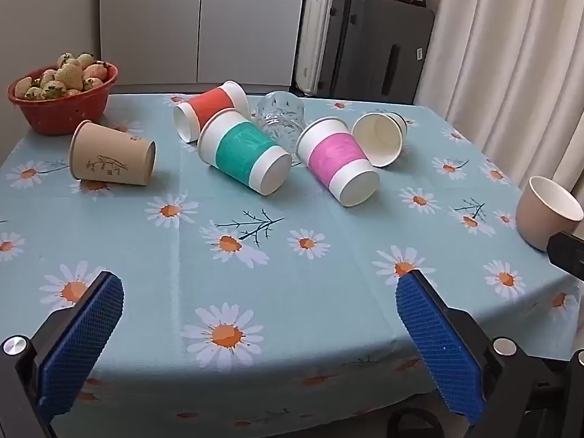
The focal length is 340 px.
1. If this photo were mirrored left-to-right, would the beige cup @ column 101, row 153 appear on the left or right of the teal-banded cup @ column 233, row 145? Answer in JSON.
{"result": "right"}
2. In a mirror-image copy of this picture, where would the pink-sleeved cup @ column 329, row 150 be relative to the beige cup @ column 101, row 153: right or left? Answer in JSON.
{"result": "left"}
3. Which way would a fan aimed from the teal-banded cup @ column 233, row 145 at the pink-sleeved cup @ column 329, row 150 push the air, right or left as seen by the camera? Answer in JSON.
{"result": "right"}
